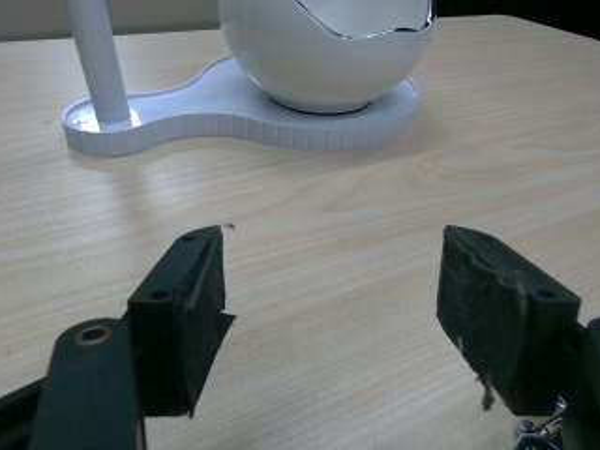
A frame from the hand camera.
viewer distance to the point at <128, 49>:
40 cm.
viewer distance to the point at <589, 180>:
25 cm.
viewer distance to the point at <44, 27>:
134 cm.
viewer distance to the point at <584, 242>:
20 cm.
